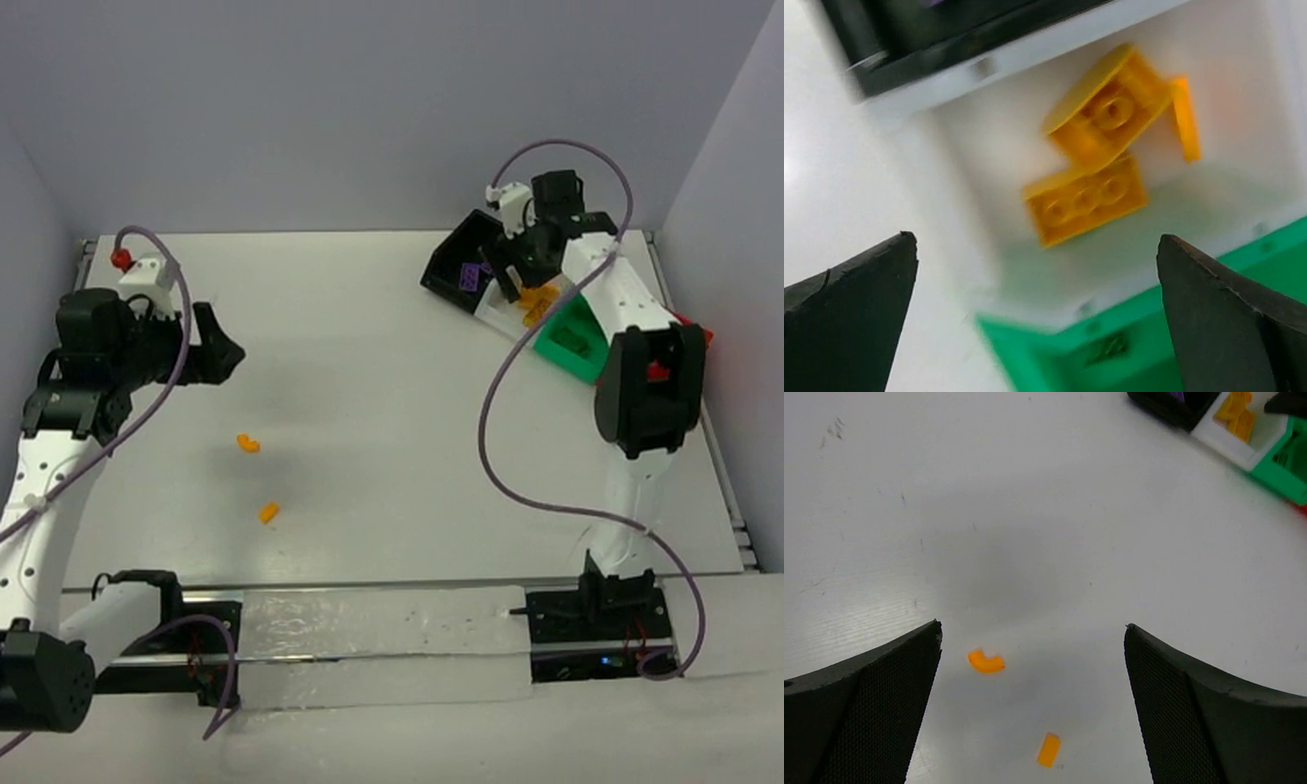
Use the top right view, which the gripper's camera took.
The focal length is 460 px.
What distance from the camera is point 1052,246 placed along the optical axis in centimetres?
25.3

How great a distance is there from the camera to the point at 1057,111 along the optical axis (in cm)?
23.7

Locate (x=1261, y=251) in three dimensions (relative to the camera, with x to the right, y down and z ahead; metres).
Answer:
(0.100, 0.026, 0.209)

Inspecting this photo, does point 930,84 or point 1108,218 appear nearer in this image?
point 930,84

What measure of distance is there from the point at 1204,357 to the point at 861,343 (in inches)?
3.16

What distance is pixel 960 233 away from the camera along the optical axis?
0.217 metres

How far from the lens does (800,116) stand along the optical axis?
0.229 meters

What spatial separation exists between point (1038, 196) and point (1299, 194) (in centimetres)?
12.6

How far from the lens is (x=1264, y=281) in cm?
27.1

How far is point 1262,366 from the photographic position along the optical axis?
0.243 feet

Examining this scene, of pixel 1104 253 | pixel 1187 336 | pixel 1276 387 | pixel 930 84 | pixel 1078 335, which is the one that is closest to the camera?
pixel 1276 387

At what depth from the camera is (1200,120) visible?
0.866 ft

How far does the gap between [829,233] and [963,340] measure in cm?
10.1

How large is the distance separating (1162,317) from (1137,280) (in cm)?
11.3

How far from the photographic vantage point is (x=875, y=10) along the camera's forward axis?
197mm

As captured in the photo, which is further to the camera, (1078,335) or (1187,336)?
(1078,335)

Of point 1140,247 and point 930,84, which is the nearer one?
point 930,84

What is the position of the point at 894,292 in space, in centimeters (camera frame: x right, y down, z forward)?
(-4.3, 2.7, 13.1)

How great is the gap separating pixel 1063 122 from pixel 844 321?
0.137 metres

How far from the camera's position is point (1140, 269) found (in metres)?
0.204

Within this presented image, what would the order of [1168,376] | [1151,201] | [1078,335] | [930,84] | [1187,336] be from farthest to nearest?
[1168,376], [1151,201], [1078,335], [930,84], [1187,336]

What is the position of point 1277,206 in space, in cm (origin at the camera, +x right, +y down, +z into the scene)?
(10.7, 0.5, 20.8)

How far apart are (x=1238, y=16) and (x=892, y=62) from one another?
0.477 ft
